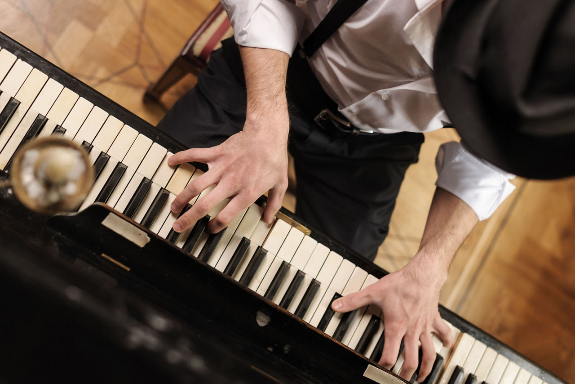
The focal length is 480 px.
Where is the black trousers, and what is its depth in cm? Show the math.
Pixel: (316, 151)
Edge pixels: (196, 84), (394, 204)
Apparent size = √((394 − 196)² + (204 − 84)²) = 232 px
True size ≈ 45.8 cm
Depth = focal length × true size / apparent size = 480 × 45.8 / 232 = 94.8 cm
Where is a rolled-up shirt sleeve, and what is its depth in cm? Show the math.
Pixel: (472, 179)
Edge pixels: (437, 152), (502, 201)
Apparent size = √((502 − 437)² + (201 − 152)²) = 81 px
True size ≈ 14.2 cm
Depth = focal length × true size / apparent size = 480 × 14.2 / 81 = 84.1 cm
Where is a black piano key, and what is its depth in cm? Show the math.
Pixel: (30, 134)
Edge pixels: (6, 168), (44, 116)
Apparent size = √((44 − 6)² + (168 − 116)²) = 64 px
True size ≈ 8.8 cm
Depth = focal length × true size / apparent size = 480 × 8.8 / 64 = 66.0 cm
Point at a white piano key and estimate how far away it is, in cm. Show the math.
Pixel: (324, 282)
Edge pixels: (306, 322), (336, 253)
Apparent size = √((336 − 306)² + (322 − 253)²) = 75 px
True size ≈ 11.5 cm
Depth = focal length × true size / apparent size = 480 × 11.5 / 75 = 73.6 cm
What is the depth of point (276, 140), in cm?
71.2
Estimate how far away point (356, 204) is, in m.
0.99
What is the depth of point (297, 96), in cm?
90.5
